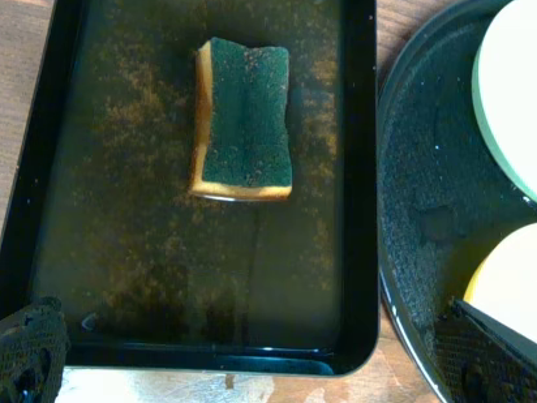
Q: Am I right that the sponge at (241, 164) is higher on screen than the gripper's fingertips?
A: Yes.
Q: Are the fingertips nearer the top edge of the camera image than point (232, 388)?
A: Yes.
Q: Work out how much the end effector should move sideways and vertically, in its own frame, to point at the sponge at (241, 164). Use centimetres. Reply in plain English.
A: Move 0.6 cm left and 2.7 cm down.
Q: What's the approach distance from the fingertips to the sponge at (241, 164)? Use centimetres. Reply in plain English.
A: I'd say 13.9 cm.
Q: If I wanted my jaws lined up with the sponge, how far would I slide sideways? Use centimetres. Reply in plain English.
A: 0.6 cm left, approximately.
